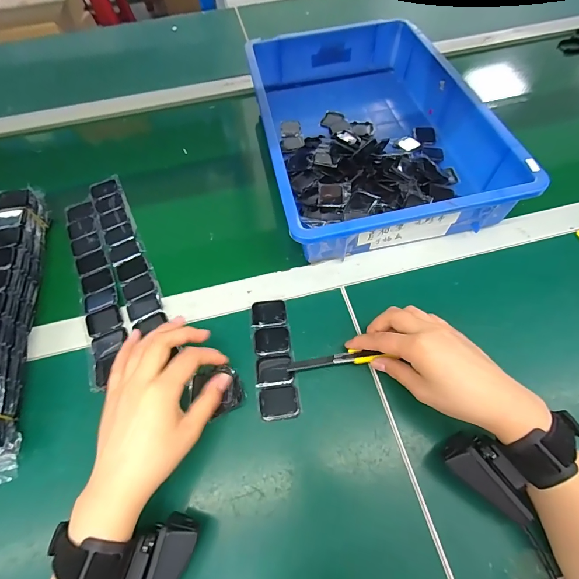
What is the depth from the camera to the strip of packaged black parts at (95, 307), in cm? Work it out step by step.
Edge pixels: (78, 204), (106, 383)
Physical span across the line of sight ≈ 22.9 cm
Apparent span = sqrt((106 - 78)^2 + (383 - 204)^2) = 181 px
Focal length ≈ 330 px
Distance = focal length * physical span / apparent span = 330 * 22.9 / 181 = 41.8 cm
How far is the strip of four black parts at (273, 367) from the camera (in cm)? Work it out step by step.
Edge pixels: (265, 301), (281, 419)
Physical span across the line of sight ≈ 12.9 cm
Apparent span = sqrt((281 - 265)^2 + (419 - 301)^2) = 119 px
Distance = focal length * physical span / apparent span = 330 * 12.9 / 119 = 35.8 cm
